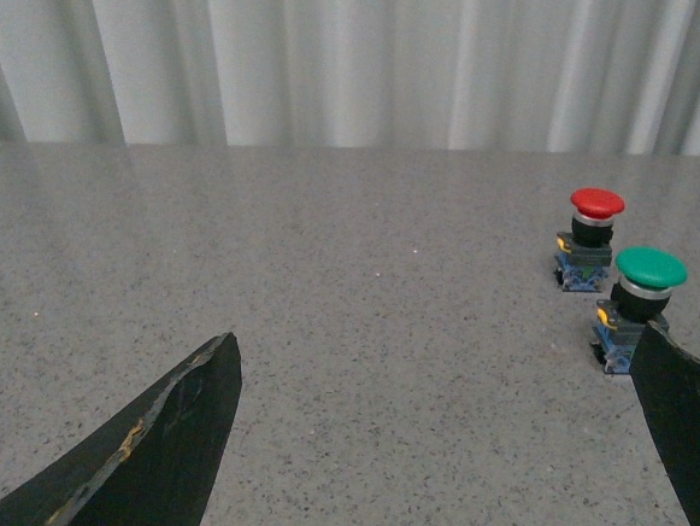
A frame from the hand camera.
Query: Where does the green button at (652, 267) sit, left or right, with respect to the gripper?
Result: right
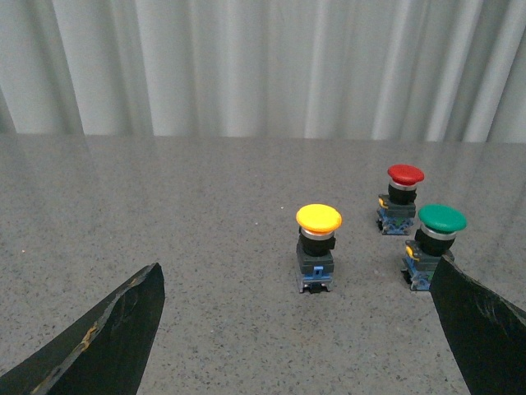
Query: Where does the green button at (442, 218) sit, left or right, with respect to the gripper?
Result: right
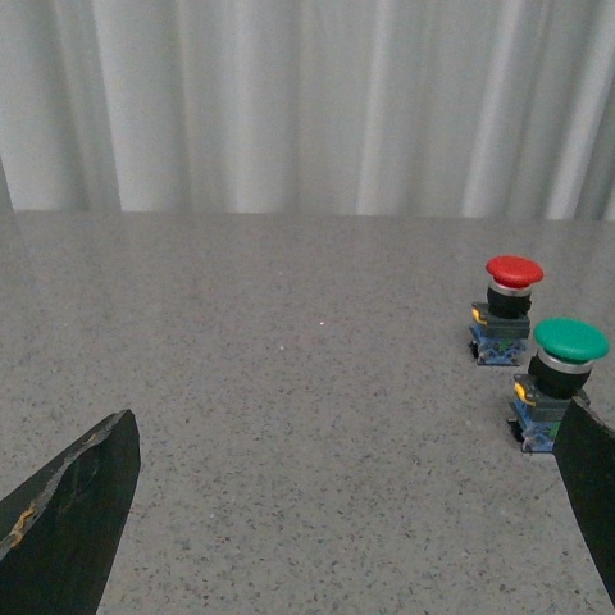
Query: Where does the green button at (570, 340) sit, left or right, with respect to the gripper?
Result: right
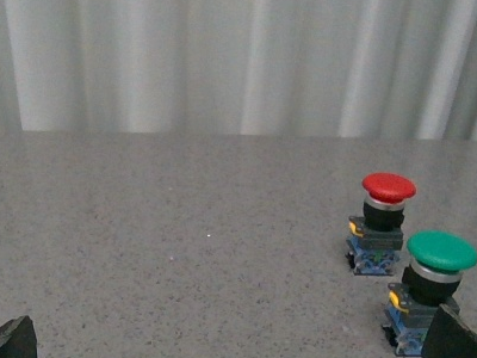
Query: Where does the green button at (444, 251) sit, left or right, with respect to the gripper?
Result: right
